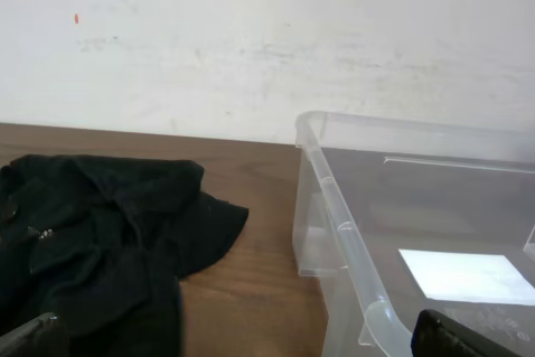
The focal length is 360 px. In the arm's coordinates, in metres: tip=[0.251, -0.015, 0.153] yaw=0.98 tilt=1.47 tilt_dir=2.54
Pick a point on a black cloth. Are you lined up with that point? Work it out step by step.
Black cloth: pixel (112, 227)
Where the gripper would land if lowered vertically: below the picture
Gap right in the picture: about -0.085 m
Gap up in the picture: about 0.172 m
Picture right, in the arm's axes = (cos(yaw), sin(yaw)) = (cos(0.98), sin(0.98)) = (0.557, 0.830)
Picture up, in the arm's axes = (-sin(yaw), cos(yaw)) = (-0.830, 0.557)
Move = gap right * picture right + gap up * picture up = -0.085 * (0.557, 0.830) + 0.172 * (-0.830, 0.557) = (-0.190, 0.025) m
Goal = tip + move = (0.251, -0.015) + (-0.190, 0.025) = (0.061, 0.010) m
Length of the move = sqrt((-0.190)^2 + 0.025^2) = 0.192 m
Lined up (within 0.02 m)? 0.192 >= 0.02, so no
